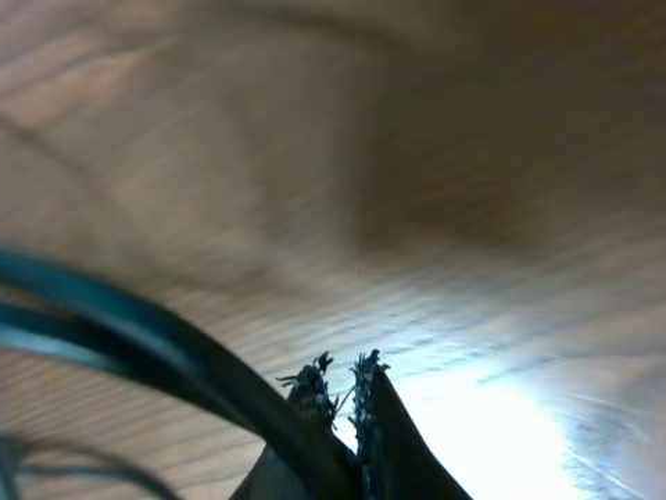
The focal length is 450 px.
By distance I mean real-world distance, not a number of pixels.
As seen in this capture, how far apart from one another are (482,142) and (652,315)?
80mm

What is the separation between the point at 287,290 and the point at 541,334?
92 millimetres

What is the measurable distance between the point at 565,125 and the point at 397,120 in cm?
5.6

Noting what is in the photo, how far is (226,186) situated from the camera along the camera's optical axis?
178 mm

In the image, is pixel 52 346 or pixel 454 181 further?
pixel 52 346

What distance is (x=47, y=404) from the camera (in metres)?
0.201

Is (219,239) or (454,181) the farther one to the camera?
(219,239)

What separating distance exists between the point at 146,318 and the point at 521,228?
0.151 m

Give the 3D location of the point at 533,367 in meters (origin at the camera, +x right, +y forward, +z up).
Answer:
(0.069, 0.156, -0.041)

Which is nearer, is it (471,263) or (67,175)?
(471,263)

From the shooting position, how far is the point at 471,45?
0.156m

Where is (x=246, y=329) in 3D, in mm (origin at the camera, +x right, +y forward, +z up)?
(-34, 178, -32)

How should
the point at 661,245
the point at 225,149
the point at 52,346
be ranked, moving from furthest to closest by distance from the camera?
the point at 52,346, the point at 225,149, the point at 661,245

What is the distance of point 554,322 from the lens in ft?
0.505

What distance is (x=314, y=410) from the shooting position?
0.268 ft

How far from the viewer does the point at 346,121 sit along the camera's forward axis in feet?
0.546

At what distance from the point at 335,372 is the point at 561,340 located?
0.081 metres

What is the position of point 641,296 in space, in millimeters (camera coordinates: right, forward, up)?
(101, 148, -15)

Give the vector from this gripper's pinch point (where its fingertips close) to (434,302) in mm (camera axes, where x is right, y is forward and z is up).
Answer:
(38, 67, 16)

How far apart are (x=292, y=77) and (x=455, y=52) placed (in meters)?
0.060

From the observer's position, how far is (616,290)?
149mm

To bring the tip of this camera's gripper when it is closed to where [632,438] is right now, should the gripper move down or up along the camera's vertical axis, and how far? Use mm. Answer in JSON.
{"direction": "down", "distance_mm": 28}

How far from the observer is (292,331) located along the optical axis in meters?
0.174

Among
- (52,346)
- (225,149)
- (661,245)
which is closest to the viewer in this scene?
(661,245)

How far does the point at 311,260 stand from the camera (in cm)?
17.1

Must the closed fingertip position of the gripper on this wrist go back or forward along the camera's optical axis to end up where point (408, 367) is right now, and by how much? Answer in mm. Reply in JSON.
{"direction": "forward", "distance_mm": 70}

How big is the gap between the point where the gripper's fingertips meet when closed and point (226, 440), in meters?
0.106
